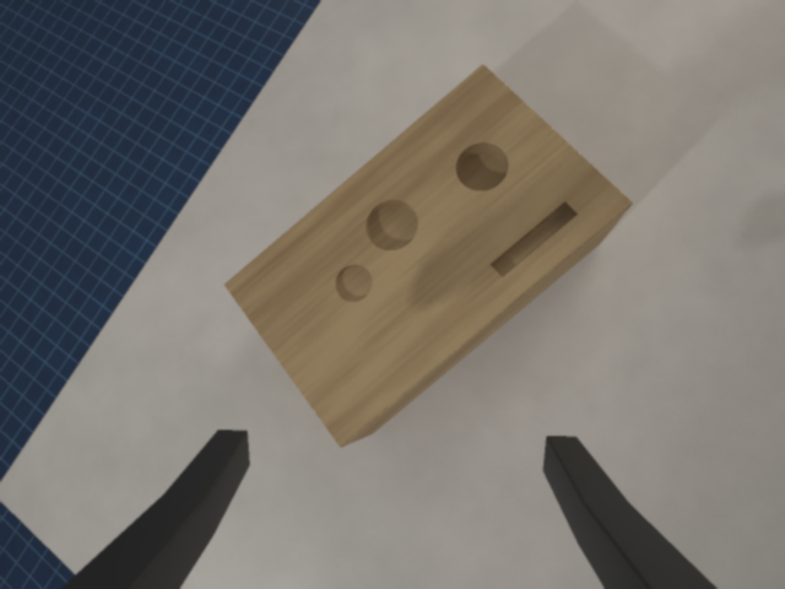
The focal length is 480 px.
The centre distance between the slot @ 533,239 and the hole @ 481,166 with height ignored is 3.8 centimeters.
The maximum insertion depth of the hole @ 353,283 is 0.3 centimeters.
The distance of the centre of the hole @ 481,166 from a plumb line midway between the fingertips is 11.2 centimeters.
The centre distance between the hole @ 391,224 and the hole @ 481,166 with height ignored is 4.5 centimeters.
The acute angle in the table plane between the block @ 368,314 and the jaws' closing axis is 40°.
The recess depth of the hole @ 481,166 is 1.1 centimeters.
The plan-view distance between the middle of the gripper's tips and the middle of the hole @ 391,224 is 8.6 centimeters.
